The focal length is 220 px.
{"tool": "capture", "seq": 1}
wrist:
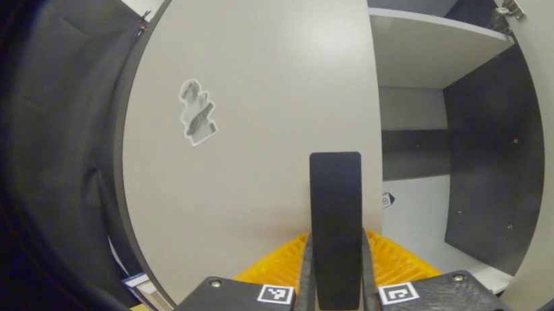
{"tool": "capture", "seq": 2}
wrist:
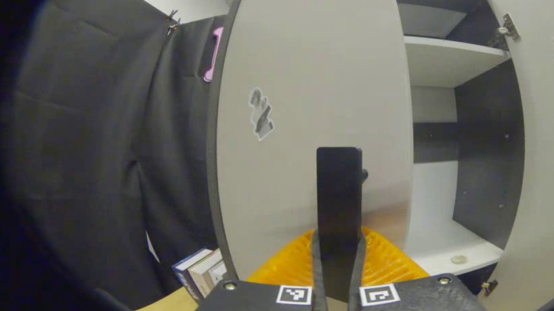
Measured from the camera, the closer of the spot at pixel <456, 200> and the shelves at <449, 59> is the shelves at <449, 59>.
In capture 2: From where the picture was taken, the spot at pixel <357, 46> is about 15.2 cm away.
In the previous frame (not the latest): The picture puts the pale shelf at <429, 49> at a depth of 22.2 cm.
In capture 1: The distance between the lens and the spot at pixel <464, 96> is 30.4 cm.
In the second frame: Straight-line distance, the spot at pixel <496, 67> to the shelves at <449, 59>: 12.5 cm.
